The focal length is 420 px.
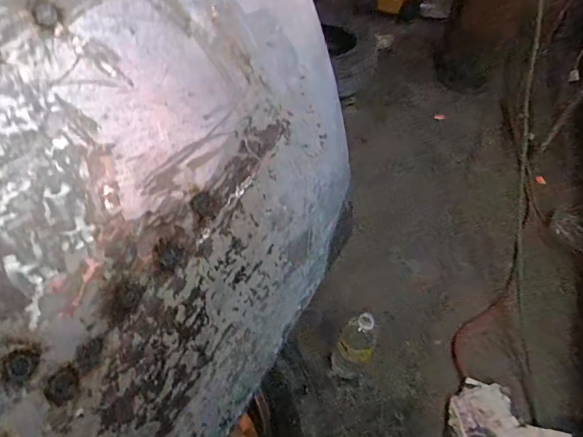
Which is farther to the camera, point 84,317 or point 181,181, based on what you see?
point 181,181

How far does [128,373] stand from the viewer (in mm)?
542

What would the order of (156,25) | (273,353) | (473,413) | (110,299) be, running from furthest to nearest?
(473,413)
(273,353)
(156,25)
(110,299)

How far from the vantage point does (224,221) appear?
0.68 meters

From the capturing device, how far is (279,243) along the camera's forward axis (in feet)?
2.61

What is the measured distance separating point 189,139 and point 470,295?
89.7 cm

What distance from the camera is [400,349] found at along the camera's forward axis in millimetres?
1086

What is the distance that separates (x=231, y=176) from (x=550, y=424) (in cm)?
91.4

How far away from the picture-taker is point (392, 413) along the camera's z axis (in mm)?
998

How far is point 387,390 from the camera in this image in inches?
40.55

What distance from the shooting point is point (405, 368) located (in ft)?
3.49

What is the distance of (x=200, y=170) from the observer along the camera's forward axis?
0.64 metres

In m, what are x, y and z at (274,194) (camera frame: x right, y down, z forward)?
(-0.031, -0.045, 0.775)

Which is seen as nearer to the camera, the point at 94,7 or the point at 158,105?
the point at 94,7

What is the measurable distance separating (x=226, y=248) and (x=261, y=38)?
389 millimetres

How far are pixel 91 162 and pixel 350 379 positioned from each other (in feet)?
2.62

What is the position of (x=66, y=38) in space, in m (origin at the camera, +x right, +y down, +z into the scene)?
(-0.267, -0.213, 0.501)

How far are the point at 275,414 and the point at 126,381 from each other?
363 mm

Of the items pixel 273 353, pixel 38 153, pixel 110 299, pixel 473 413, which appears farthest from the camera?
pixel 473 413

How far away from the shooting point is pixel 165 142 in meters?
0.60

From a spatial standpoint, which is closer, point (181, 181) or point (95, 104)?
point (95, 104)

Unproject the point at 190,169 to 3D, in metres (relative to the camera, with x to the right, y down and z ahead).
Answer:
(-0.150, -0.073, 0.627)

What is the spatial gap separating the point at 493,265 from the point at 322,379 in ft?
1.71
